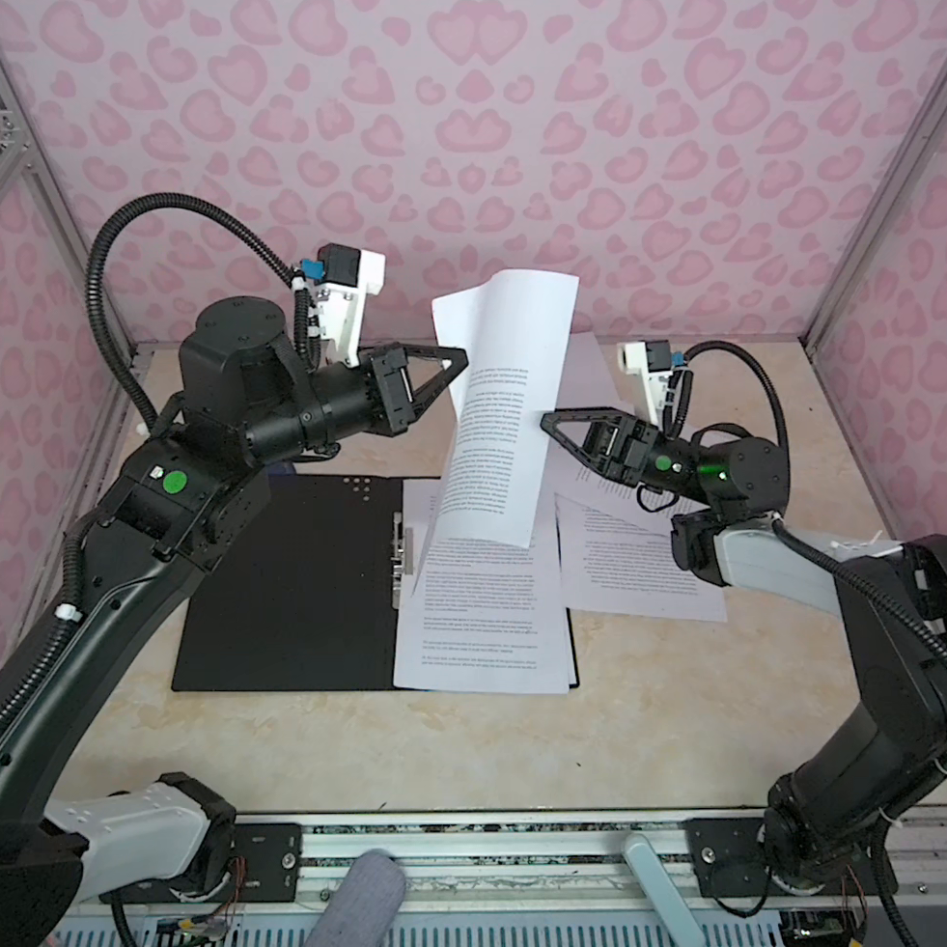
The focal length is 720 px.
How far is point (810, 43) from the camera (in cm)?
89.7
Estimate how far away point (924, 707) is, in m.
0.462
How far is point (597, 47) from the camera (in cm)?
90.3
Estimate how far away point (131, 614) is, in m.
0.430
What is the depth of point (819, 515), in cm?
102.0
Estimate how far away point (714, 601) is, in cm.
92.8
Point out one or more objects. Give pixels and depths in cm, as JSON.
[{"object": "grey foam roller handle", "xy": [367, 904], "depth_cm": 69.8}]
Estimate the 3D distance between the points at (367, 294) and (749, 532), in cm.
41.1
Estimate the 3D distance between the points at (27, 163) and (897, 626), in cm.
107.3
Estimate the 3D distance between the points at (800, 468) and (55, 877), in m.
1.020
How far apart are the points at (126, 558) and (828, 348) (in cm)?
119.5
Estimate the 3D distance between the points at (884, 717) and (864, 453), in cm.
75.1
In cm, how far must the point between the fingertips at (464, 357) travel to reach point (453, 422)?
5.5
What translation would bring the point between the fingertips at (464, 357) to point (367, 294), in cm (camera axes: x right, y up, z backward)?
-7.6, 4.3, 5.8
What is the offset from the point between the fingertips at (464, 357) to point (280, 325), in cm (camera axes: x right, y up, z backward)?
-12.4, 1.1, 14.1
